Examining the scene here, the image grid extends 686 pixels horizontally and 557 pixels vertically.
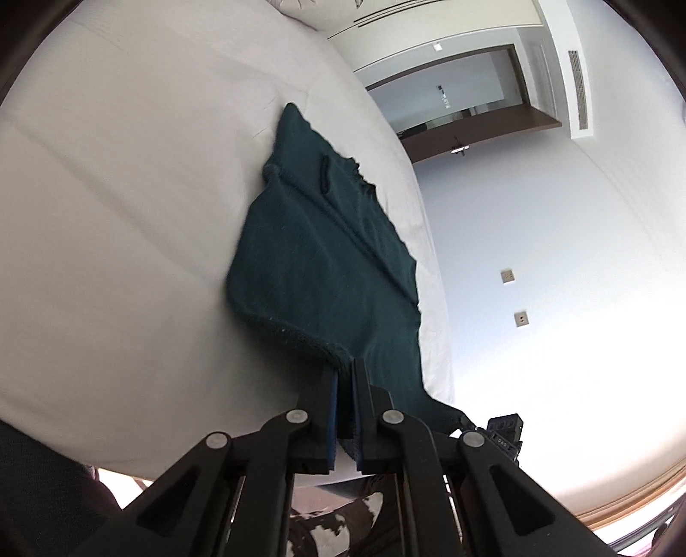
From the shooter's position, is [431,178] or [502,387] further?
[431,178]

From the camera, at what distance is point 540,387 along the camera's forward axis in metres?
1.060

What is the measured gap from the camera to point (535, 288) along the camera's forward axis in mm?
1243

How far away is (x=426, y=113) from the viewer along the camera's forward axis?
256.5 cm

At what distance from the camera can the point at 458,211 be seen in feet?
5.556

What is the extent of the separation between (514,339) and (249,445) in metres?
1.538

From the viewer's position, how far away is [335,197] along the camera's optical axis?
0.919 feet

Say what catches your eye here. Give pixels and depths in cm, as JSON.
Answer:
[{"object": "dark green knit garment", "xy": [317, 240], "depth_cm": 23.1}, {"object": "white bed", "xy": [129, 193], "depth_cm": 11.2}]

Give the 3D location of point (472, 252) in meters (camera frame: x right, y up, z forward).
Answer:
(0.830, 0.273, 1.545)

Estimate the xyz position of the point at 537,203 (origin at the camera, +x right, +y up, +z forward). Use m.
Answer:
(1.350, 0.640, 1.393)

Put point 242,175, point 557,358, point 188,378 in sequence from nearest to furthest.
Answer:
point 188,378 < point 242,175 < point 557,358

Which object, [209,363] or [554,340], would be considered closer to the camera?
[209,363]

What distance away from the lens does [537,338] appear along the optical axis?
115.1 cm

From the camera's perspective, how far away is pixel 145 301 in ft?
0.373

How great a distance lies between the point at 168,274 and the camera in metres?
0.130

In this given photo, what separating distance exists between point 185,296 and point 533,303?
160.5cm

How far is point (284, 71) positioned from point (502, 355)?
5.024ft

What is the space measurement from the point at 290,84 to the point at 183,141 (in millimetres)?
290
